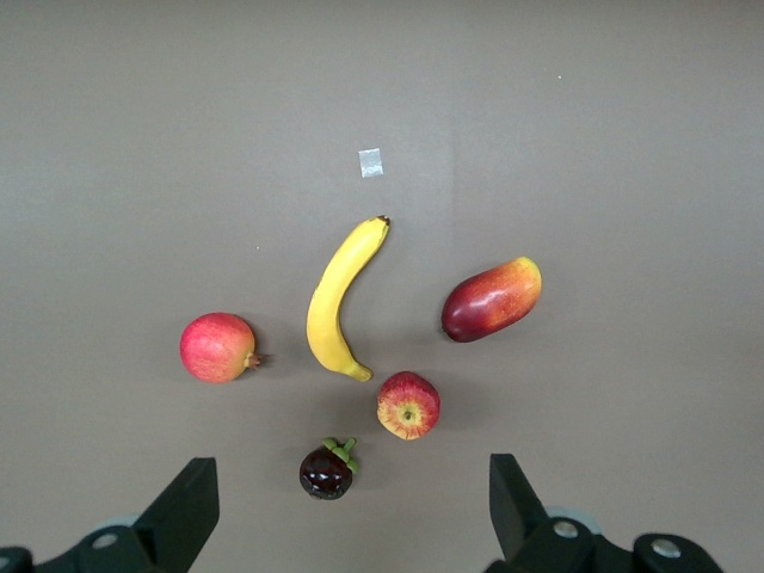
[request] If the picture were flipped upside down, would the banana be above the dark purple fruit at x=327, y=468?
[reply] no
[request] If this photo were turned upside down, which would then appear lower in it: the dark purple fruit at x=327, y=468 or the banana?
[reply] the banana
